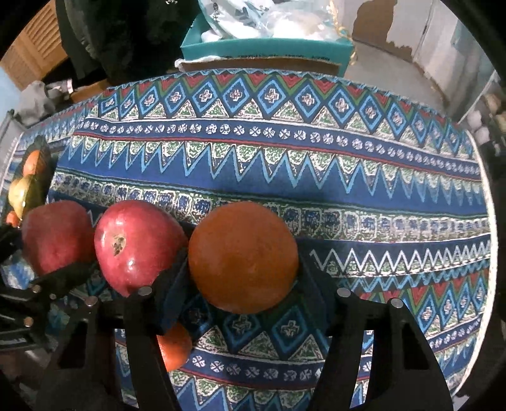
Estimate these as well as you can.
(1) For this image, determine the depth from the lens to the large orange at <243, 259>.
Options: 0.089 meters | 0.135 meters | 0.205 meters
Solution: 0.089 meters
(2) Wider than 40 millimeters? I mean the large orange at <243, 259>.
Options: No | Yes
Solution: Yes
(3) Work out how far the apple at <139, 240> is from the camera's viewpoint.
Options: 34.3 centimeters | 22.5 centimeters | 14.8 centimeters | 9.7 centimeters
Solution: 9.7 centimeters
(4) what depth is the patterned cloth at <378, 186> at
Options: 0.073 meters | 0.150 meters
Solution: 0.150 meters
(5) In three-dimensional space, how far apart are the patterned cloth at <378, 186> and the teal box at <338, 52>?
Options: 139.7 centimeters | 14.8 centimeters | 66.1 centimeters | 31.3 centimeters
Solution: 31.3 centimeters
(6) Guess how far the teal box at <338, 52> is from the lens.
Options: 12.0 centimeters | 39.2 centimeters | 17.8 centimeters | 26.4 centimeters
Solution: 26.4 centimeters
